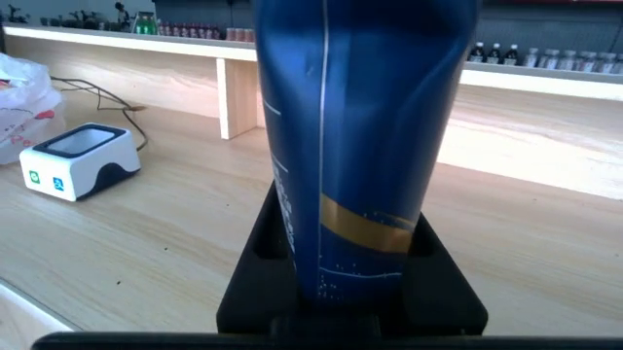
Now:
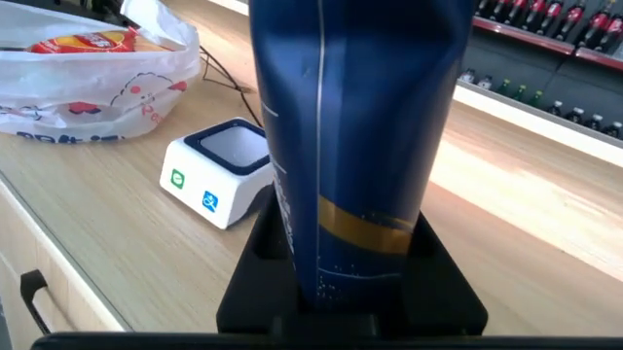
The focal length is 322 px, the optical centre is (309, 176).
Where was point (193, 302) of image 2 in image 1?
[37, 247]
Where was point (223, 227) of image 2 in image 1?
[73, 199]
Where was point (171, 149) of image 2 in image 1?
[22, 157]
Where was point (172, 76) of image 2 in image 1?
[28, 107]
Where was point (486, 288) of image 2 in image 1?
hidden
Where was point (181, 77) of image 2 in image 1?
[40, 106]
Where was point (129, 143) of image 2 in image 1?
[7, 167]
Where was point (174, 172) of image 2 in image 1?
[31, 173]
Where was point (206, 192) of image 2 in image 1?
[54, 178]
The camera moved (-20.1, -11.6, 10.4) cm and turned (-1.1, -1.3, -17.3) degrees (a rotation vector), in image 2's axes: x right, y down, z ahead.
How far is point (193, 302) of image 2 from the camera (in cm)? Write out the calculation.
Same point in image 1: (37, 247)
Lens distortion: small
With the camera's turn undone = (37, 247) rotated by (1.1, 1.3, 17.3) degrees = (42, 158)
Disparity in x = 42 - 193 = -151 px
Pixels from centre = 42 - 309 = -267 px
Depth = (focal length * move right - pixels from centre * move ahead) / disparity = (322 * (-20.1) - (-267) * 10.4) / (-151) = (-6472.2 - (-2776.8)) / (-151) = -3695.4 / (-151) = 24.5 cm
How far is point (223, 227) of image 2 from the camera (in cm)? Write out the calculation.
Same point in image 1: (73, 199)
Lens distortion: small
With the camera's turn undone = (73, 199) rotated by (1.1, 1.3, 17.3) degrees = (88, 124)
Disparity in x = 88 - 223 = -135 px
Pixels from centre = 88 - 309 = -221 px
Depth = (focal length * move right - pixels from centre * move ahead) / disparity = (322 * (-20.1) - (-221) * 10.4) / (-135) = (-6472.2 - (-2298.4)) / (-135) = -4173.8 / (-135) = 30.9 cm
